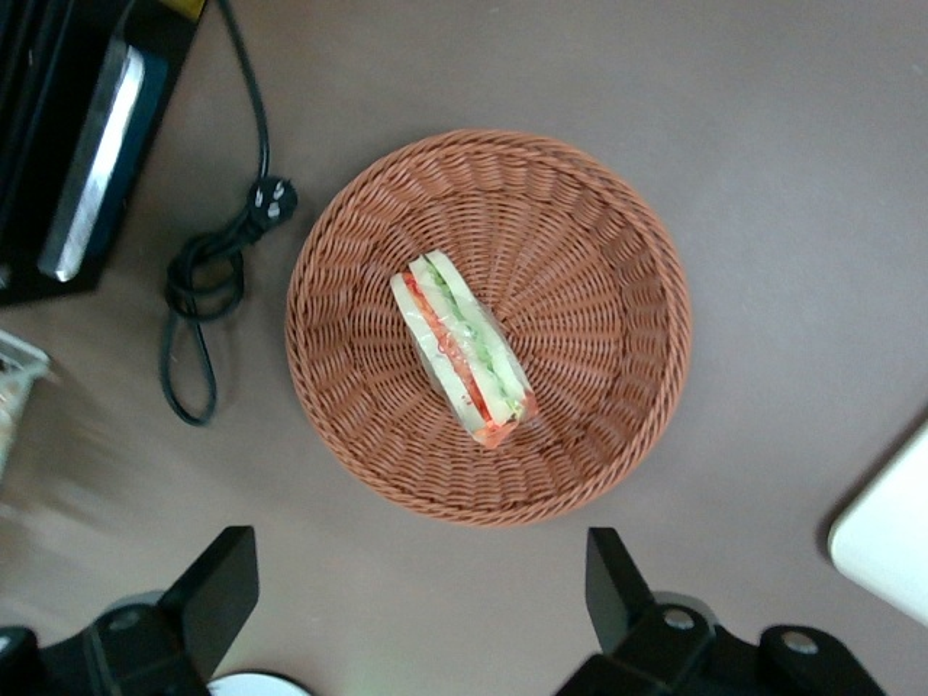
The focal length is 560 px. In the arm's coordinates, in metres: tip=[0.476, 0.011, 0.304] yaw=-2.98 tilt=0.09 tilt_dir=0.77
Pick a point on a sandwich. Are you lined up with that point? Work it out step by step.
Sandwich: at (464, 350)
Spot straight below the gripper: (471, 369)
Gap right in the picture ≈ -0.004 m
Gap up in the picture ≈ 0.011 m
Picture right, in the arm's axes = (cos(yaw), sin(yaw)) = (cos(-2.98), sin(-2.98)) = (-0.987, -0.161)
Picture up, in the arm's axes = (-sin(yaw), cos(yaw)) = (0.161, -0.987)
Move = gap right · picture right + gap up · picture up = -0.004 · (-0.987, -0.161) + 0.011 · (0.161, -0.987) = (0.006, -0.010) m
Goal = tip + move = (0.476, 0.011) + (0.006, -0.010) = (0.482, 0.001) m
Distance to move = √(0.006² + (-0.010)²) = 0.012 m
Lined up (within 0.02 m)? 0.012 < 0.02, so yes
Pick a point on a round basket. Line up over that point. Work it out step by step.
Round basket: at (609, 261)
Spot straight below the gripper: (471, 369)
Gap right in the picture ≈ 0.100 m
Gap up in the picture ≈ 0.063 m
Picture right, in the arm's axes = (cos(yaw), sin(yaw)) = (cos(-2.98), sin(-2.98)) = (-0.987, -0.161)
Picture up, in the arm's axes = (-sin(yaw), cos(yaw)) = (0.161, -0.987)
Move = gap right · picture right + gap up · picture up = 0.100 · (-0.987, -0.161) + 0.063 · (0.161, -0.987) = (-0.089, -0.078) m
Goal = tip + move = (0.476, 0.011) + (-0.089, -0.078) = (0.387, -0.067) m
Distance to move = √((-0.089)² + (-0.078)²) = 0.118 m
Lined up before the move (within 0.02 m)? 0.118 ≥ 0.02, so no
